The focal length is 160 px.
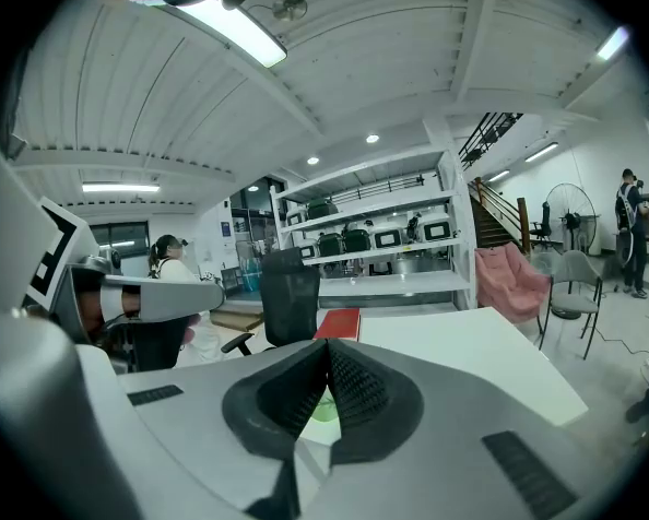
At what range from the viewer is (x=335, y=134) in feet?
6.744

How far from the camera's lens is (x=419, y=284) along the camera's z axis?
1533mm

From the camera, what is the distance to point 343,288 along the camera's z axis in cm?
190.5

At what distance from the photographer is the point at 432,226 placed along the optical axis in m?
1.302

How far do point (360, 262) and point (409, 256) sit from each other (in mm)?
2473

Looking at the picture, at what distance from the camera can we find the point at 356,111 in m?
1.818

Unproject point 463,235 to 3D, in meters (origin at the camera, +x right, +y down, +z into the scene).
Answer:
(1.342, -0.233, 1.294)

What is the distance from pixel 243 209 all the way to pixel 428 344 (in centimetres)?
624.1

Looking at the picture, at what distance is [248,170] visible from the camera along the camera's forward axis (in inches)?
109.33

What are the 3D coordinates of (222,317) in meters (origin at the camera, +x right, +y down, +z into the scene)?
(-2.075, 1.171, 2.958)

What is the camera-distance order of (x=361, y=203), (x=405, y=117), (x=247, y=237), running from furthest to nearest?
(x=361, y=203) → (x=247, y=237) → (x=405, y=117)

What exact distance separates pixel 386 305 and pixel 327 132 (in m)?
2.683

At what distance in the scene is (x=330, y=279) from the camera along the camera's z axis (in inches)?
96.04

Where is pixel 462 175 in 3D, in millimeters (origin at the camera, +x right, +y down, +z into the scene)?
(1264, -773, 1134)

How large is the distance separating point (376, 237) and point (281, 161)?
2.146 metres

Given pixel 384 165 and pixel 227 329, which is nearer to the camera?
pixel 384 165

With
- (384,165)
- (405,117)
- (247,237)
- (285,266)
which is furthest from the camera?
(247,237)

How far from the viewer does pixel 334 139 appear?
6.845ft

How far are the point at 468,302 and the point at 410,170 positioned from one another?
1.574m

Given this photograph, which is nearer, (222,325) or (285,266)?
(285,266)

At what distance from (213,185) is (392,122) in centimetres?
331.5

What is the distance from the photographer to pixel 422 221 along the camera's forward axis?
134.0 cm

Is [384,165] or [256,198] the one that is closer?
[384,165]
